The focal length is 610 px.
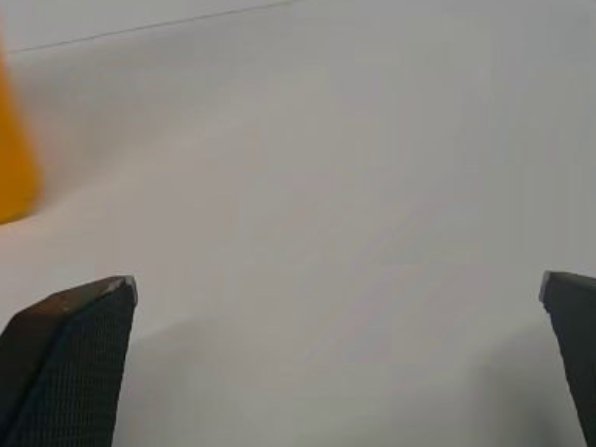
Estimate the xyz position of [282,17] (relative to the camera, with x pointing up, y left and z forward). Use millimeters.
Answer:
(81, 6, 244)

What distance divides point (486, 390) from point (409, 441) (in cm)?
1.7

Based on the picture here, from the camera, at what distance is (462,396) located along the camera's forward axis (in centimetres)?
10.4

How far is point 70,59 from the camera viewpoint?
0.676 ft

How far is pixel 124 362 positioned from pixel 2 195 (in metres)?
0.071

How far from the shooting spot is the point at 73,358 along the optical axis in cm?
7.4

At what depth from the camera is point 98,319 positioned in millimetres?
81

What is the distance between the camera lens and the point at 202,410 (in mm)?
100

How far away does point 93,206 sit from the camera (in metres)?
0.147

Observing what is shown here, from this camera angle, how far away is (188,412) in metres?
0.099

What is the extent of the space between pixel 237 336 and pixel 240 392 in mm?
12

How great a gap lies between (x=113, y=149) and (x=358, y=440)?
0.106m

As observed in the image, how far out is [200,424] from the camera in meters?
0.098

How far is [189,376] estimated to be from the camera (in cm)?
10.4

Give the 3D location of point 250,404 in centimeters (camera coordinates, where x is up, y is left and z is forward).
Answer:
(-3.1, 0.8, 10.2)

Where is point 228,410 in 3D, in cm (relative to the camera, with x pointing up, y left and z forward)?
(-3.1, 1.2, 10.0)
